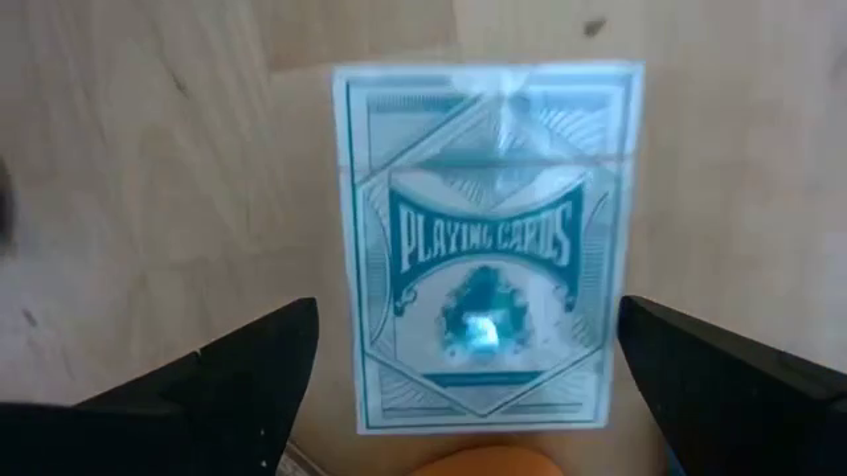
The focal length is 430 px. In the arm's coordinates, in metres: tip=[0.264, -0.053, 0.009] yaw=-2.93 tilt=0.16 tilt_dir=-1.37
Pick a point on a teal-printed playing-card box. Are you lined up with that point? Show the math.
Teal-printed playing-card box: pixel (486, 247)
Going straight down, the gripper lands at: (466, 312)
Error right in the picture ~ 0.004 m
Error up in the picture ~ 0.019 m
Picture right, in the arm's axes = (cos(yaw), sin(yaw)) = (cos(-2.93), sin(-2.93)) = (-0.978, -0.210)
Picture up, in the arm's axes = (-sin(yaw), cos(yaw)) = (0.210, -0.978)
Move = error right * picture right + error up * picture up = 0.004 * (-0.978, -0.210) + 0.019 * (0.210, -0.978) = (0.000, -0.019) m
New position = tip + move = (0.264, -0.053) + (0.000, -0.019) = (0.264, -0.072) m
Length of the move = sqrt(0.000**2 + (-0.019)**2) = 0.019 m
Lined up (within 0.02 m)? 0.019 < 0.02, so yes
